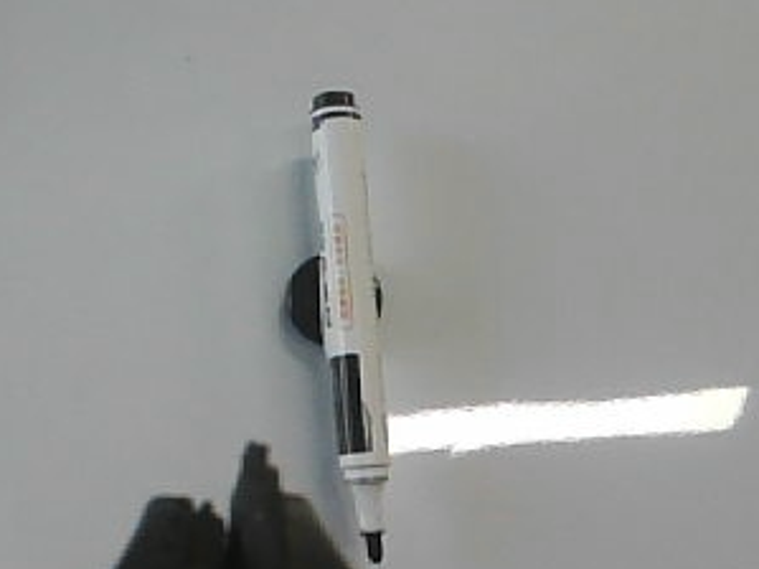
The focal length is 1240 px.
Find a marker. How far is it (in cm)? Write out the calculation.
Pixel: (336, 118)
Endpoints: (331, 92), (369, 555)
Size in pixels = sqrt((369 - 331)^2 + (555 - 92)^2) = 465 px
Actual size ≈ 13.5 cm
Depth = focal length * actual size / size in pixels = 1240 * 13.5 / 465 = 36.0 cm
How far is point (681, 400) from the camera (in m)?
0.37
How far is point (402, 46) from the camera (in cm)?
39.9
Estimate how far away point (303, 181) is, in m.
0.39
